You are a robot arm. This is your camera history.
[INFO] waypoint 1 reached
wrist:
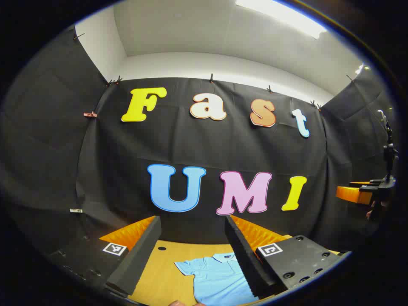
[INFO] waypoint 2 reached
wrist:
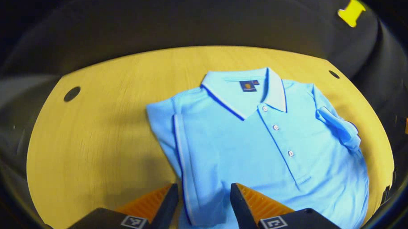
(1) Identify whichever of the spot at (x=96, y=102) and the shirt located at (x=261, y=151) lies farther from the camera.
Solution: spot at (x=96, y=102)
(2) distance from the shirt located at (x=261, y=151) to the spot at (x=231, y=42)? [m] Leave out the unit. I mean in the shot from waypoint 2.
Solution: 0.341
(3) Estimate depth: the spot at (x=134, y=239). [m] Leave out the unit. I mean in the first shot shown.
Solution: 0.080
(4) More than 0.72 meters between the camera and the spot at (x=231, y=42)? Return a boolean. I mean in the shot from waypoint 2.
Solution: false
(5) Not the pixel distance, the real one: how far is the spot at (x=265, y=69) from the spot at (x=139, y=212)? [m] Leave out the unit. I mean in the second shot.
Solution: 0.336
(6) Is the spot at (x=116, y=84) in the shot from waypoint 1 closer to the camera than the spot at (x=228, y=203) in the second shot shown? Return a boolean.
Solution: false
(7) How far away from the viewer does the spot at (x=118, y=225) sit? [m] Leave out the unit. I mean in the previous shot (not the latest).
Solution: 0.655
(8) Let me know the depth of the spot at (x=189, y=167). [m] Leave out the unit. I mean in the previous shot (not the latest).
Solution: 0.763
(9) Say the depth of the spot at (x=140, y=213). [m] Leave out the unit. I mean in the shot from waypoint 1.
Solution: 0.701
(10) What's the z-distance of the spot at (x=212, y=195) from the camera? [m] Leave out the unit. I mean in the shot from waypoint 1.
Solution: 0.754
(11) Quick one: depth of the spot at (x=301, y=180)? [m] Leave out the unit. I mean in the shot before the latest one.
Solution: 0.820
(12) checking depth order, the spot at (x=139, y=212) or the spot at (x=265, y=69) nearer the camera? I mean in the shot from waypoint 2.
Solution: spot at (x=139, y=212)
